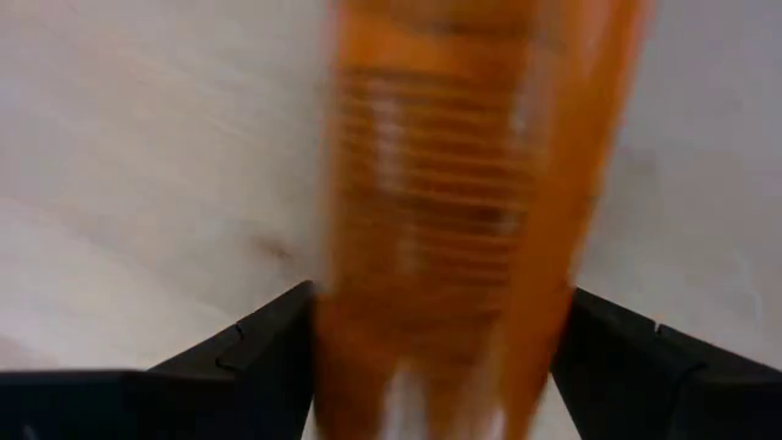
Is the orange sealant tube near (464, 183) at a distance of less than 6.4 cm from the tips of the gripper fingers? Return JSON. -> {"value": true}
